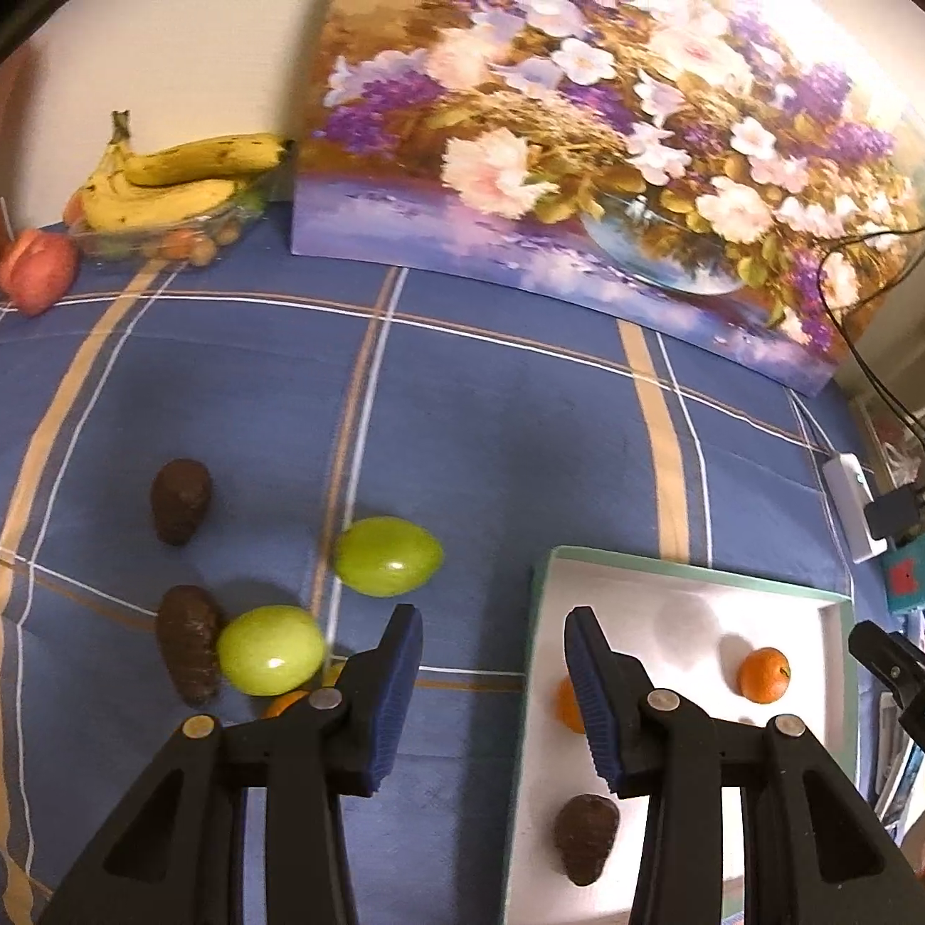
If the two objects switched spots, which would shift left in the camera's view, the orange at (764, 672) or the green fruit at (384, 557)?
[A] the green fruit
[B] the orange
B
Which way would a fan aimed from the orange at (764, 672) at the green fruit at (384, 557) push the air, left or right as seen by the camera?
[A] left
[B] right
A
